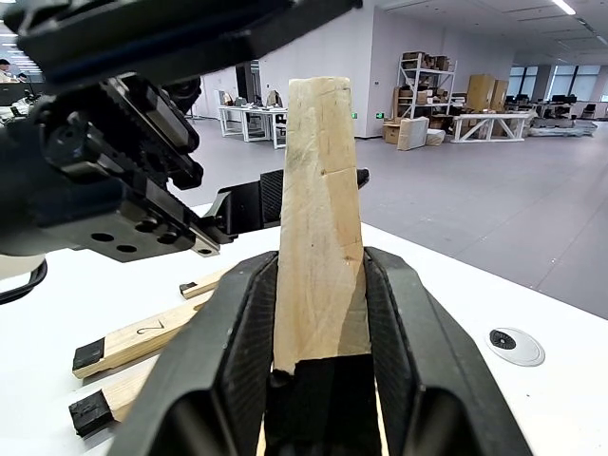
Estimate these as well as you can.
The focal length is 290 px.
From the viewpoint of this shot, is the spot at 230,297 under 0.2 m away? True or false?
True
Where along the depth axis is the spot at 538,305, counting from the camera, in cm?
The depth is 36.7 cm.
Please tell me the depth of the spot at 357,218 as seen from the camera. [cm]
Roughly 10.2 cm.
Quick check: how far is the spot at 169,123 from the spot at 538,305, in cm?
Approximately 44.3 cm.
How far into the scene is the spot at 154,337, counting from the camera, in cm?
The camera is 31.6 cm from the spot at 154,337.
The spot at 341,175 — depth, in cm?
The depth is 10.9 cm.
